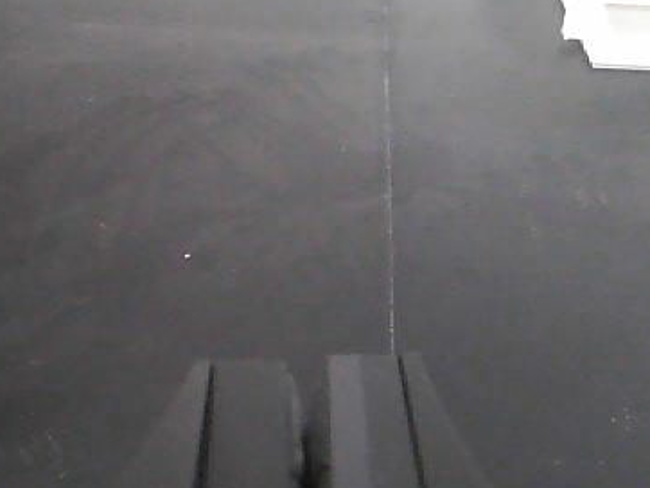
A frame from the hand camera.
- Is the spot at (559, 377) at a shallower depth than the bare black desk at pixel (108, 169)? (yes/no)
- yes
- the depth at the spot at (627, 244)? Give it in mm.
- approximately 426 millimeters
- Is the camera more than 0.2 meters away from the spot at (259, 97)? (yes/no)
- yes
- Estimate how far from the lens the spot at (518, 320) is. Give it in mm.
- approximately 376 millimeters
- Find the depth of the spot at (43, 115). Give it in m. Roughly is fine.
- approximately 0.51 meters
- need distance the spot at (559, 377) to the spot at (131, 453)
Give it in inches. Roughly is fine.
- approximately 6 inches
